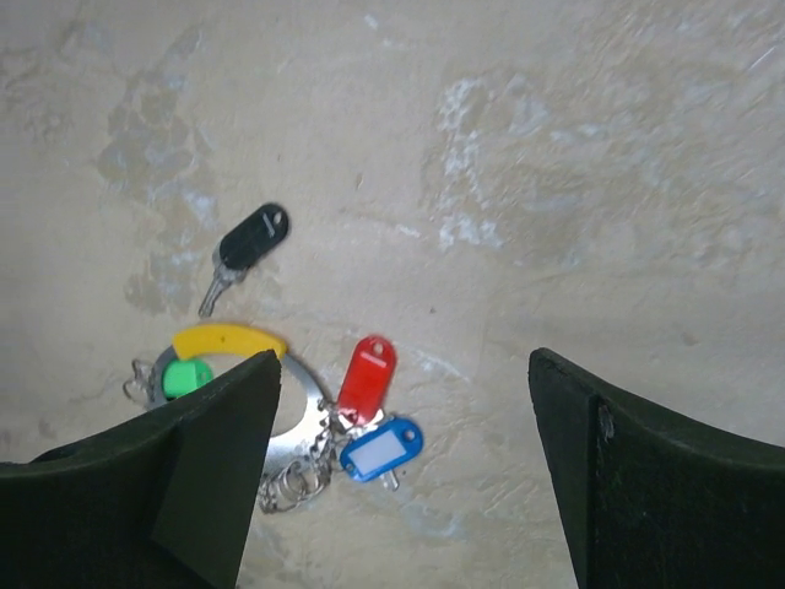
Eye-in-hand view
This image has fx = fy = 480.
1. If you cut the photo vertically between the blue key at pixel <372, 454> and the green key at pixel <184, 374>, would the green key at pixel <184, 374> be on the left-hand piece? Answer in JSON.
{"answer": "yes"}
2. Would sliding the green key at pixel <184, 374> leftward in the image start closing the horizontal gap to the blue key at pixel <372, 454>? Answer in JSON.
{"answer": "no"}
